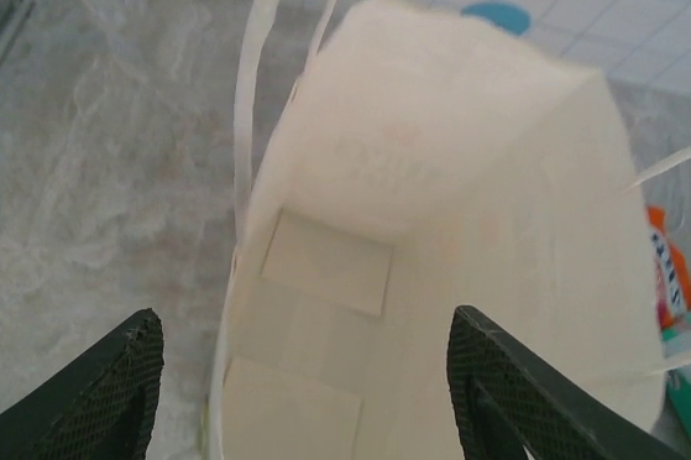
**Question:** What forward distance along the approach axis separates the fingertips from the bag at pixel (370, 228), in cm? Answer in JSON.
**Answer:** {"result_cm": 29.3}

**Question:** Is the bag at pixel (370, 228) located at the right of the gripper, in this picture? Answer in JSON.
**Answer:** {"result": true}

